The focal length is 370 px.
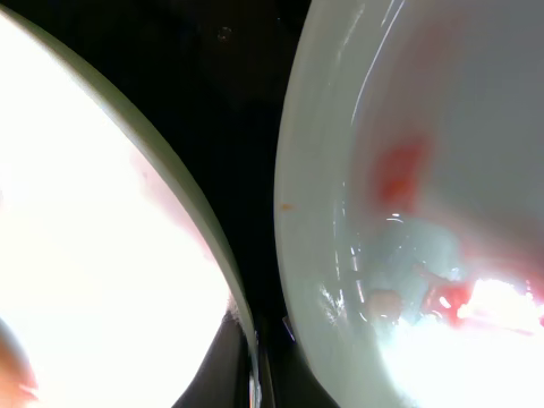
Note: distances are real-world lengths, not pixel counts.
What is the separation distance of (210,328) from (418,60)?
0.272 ft

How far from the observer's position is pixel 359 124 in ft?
0.256

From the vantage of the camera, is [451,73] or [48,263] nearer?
[451,73]

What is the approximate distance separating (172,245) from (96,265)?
2.4 centimetres

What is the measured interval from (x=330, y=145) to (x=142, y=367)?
0.293 feet

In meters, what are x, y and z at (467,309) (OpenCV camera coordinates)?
(0.047, 0.026, 0.092)

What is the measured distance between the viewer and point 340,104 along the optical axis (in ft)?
0.249

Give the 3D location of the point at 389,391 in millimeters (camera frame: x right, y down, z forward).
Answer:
(32, 51, 103)

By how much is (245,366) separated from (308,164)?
0.042 metres

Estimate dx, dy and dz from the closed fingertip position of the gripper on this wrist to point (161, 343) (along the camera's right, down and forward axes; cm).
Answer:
(-2.5, 0.7, 1.2)

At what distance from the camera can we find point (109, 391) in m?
0.118

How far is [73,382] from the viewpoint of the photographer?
4.66 inches

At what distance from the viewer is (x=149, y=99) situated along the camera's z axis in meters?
0.078

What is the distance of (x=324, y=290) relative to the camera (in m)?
0.091

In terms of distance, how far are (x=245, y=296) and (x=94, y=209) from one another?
0.145 ft

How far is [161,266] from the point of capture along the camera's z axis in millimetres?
95

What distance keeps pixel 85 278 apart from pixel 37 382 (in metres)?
0.055

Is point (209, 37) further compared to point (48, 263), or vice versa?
point (48, 263)

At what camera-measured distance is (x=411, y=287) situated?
91 millimetres

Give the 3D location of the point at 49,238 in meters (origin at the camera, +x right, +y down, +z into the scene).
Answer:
(-0.060, 0.009, 0.095)

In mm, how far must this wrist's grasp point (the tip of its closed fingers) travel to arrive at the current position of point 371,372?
36

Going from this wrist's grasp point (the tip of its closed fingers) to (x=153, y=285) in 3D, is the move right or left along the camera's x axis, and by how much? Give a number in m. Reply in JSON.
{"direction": "left", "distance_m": 0.025}

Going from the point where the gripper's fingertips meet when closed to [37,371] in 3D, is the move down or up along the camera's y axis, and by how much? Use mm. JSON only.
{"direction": "down", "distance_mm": 23}

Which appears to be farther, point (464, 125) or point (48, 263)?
point (48, 263)

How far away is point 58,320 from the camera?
0.108 metres
